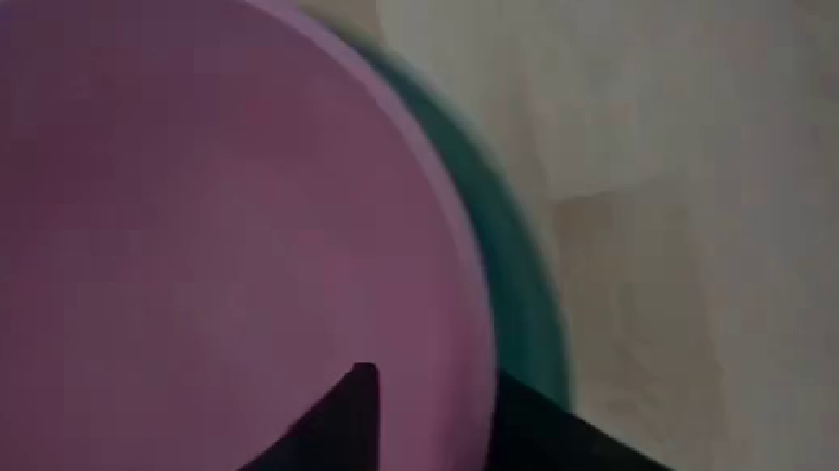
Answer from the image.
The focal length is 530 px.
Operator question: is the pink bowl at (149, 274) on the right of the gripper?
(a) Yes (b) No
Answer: (b)
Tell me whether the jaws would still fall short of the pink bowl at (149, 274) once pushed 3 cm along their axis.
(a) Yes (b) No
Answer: (a)
